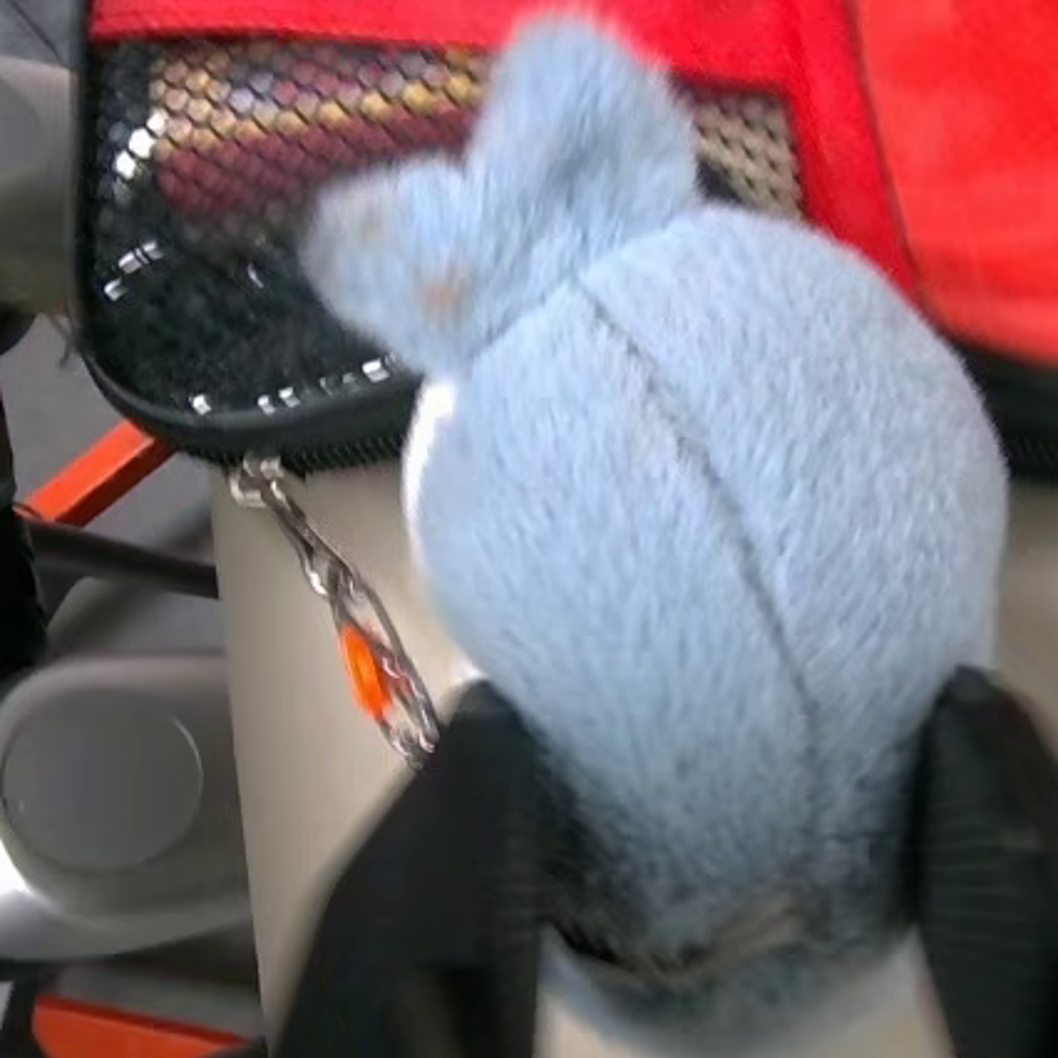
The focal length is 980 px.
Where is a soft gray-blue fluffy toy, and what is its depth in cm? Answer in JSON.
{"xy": [679, 572], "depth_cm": 7.4}
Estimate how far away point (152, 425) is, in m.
0.15
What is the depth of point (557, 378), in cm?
7.7
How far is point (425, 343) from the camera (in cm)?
8.0
